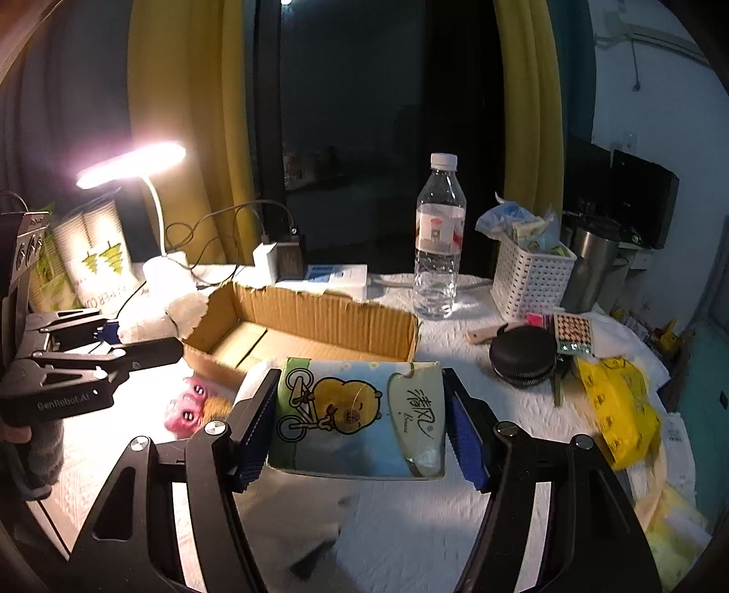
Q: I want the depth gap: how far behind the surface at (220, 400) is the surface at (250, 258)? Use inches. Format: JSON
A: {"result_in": 17.0}
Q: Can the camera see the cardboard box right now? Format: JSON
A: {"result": true}
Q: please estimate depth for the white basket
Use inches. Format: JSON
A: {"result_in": 13.1}
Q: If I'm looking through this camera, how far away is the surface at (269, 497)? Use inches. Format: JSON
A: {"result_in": 5.3}
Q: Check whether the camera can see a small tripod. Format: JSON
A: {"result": false}
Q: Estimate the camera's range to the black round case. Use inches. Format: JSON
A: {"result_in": 10.6}
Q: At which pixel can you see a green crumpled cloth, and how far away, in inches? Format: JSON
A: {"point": null, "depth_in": null}
